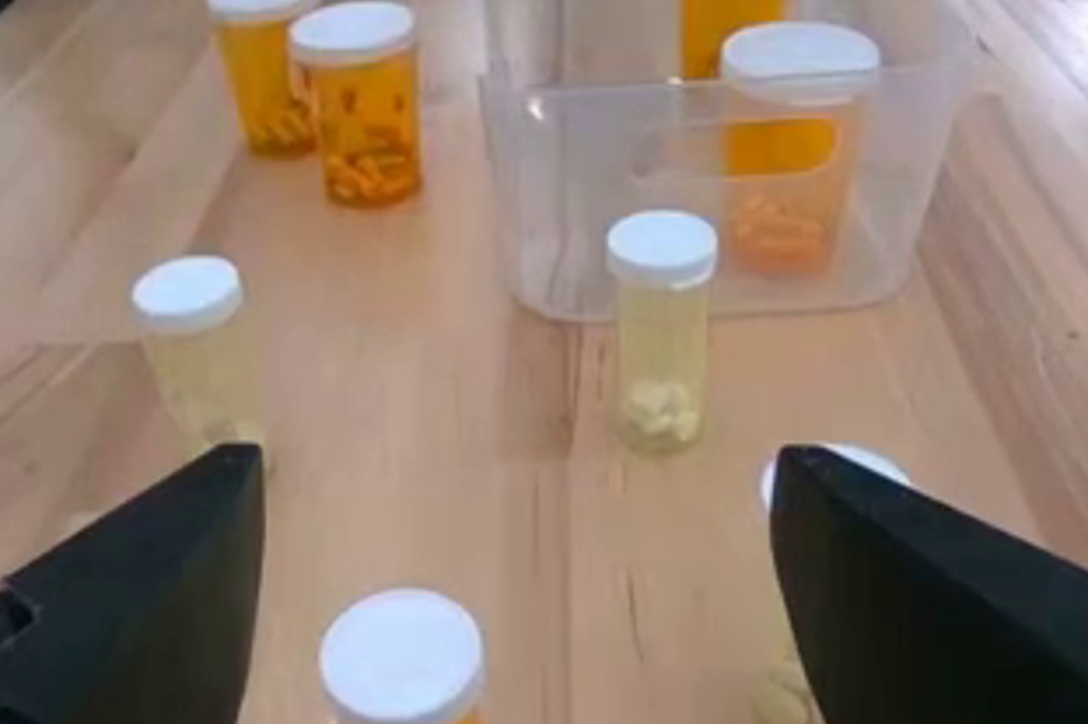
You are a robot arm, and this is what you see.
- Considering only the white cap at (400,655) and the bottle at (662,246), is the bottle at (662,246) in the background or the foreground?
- the background
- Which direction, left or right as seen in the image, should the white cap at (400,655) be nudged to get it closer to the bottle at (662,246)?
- right
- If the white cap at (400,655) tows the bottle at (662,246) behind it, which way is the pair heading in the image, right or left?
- left
